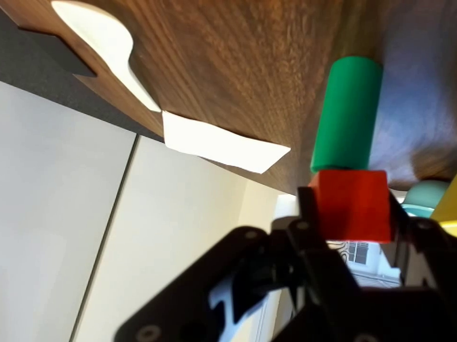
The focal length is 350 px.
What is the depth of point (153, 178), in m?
1.515
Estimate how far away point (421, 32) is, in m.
0.155
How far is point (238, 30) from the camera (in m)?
0.181
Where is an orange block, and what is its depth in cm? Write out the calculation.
Position in the image: (352, 205)
Edge pixels: (317, 206), (390, 206)
Size in pixels = 390 - 317 = 73 px
Actual size ~ 3.0 cm
Distance = focal length * actual size / size in pixels = 350 * 3.0 / 73 = 14.4 cm
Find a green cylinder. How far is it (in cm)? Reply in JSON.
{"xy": [348, 114], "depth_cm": 17.4}
